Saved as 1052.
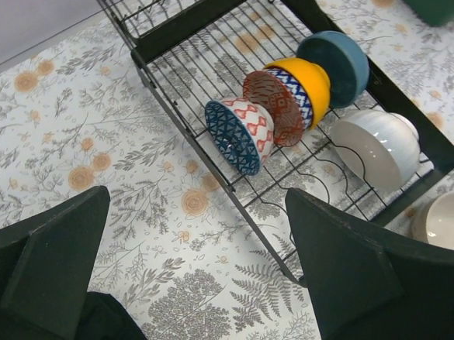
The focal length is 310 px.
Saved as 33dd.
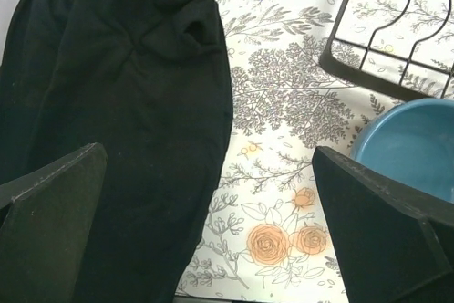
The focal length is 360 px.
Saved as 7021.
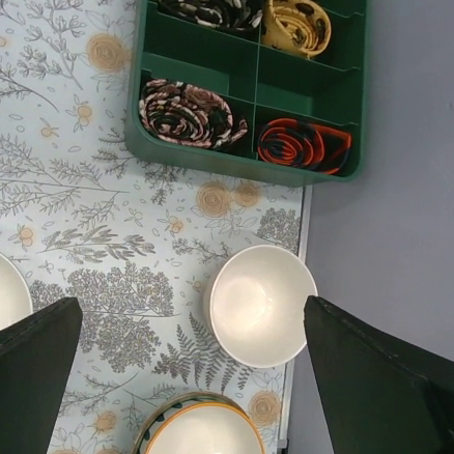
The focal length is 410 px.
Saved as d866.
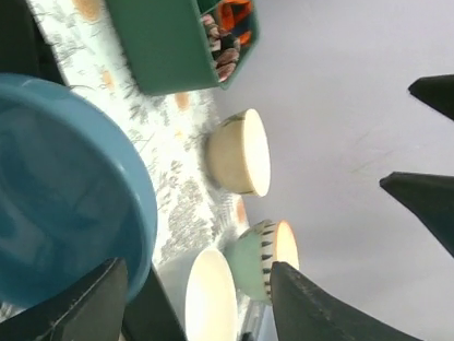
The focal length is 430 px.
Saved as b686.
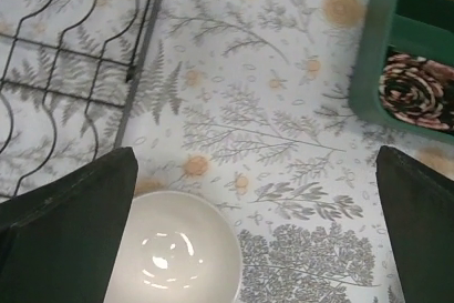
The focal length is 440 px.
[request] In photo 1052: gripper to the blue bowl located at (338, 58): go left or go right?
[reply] To center on the blue bowl located at (338, 58), the arm must translate right.
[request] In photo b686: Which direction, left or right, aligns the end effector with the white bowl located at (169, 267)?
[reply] The side of the gripper that the white bowl located at (169, 267) is on is the left.
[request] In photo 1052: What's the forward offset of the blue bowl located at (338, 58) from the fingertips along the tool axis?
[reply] The approach depth from the fingertips to the blue bowl located at (338, 58) is about 27.1 centimeters.
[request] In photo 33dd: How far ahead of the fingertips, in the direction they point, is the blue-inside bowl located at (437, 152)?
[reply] The along-axis distance from the fingertips to the blue-inside bowl located at (437, 152) works out to 7.3 centimeters.
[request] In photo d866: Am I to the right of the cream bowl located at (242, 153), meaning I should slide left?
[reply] no
